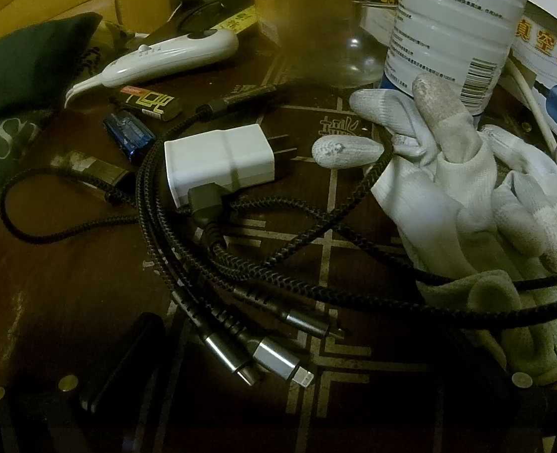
### Is it more than 30 cm from the camera to the white charger plug at pixel (218, 161)?
nope

### I'm trying to figure out how much farther back point (244, 223) is than point (323, 314). Any idea? Roughly is fine.
3 cm

### What depth would a depth sensor at the camera report for point (336, 434)? Roughly is fine.
9 cm

### Quick one: how much further out is point (236, 63) than point (350, 79)? Roughly is fine.
3 cm

### depth from camera for point (356, 185)
Roughly is fine.
16 cm

### Range to point (300, 405)? Roughly is fine.
10 cm

### Report the point-to-point distance between point (300, 405) and the white charger plug at pixel (218, 161). Roughly is fine.
11 cm

